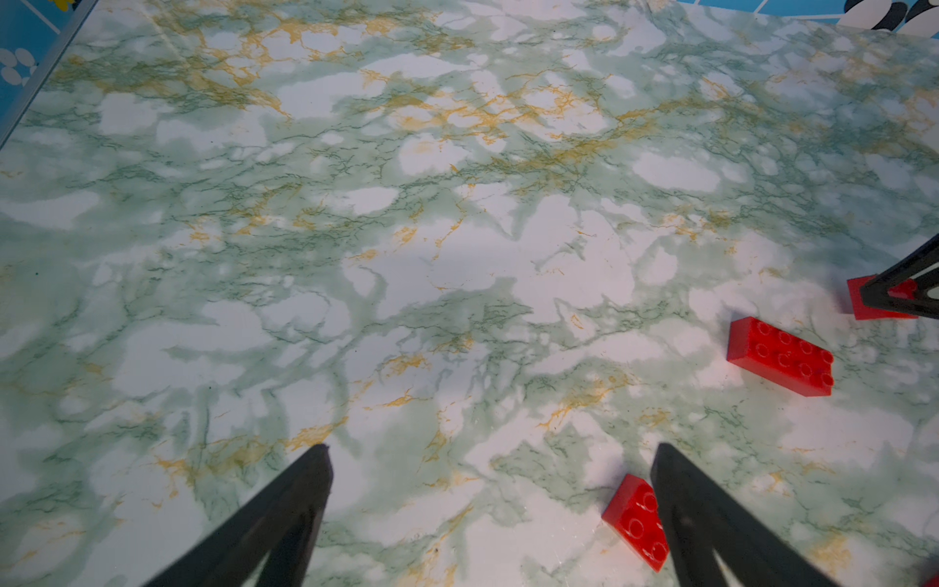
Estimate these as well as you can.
How far away from the fingertips is the long red studded plastic brick at (764,349)?
Answer: 0.247 metres
